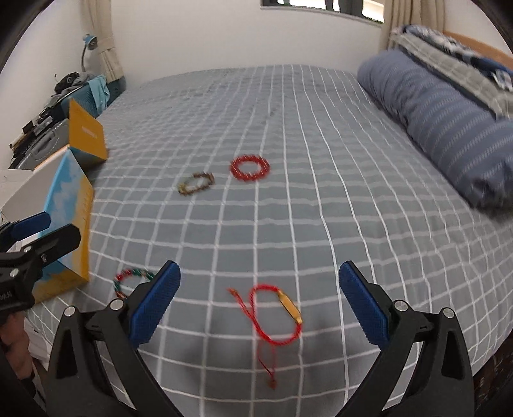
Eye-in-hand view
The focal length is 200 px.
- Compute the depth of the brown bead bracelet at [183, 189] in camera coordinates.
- 31.2 cm
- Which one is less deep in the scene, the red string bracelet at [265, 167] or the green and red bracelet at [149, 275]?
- the green and red bracelet
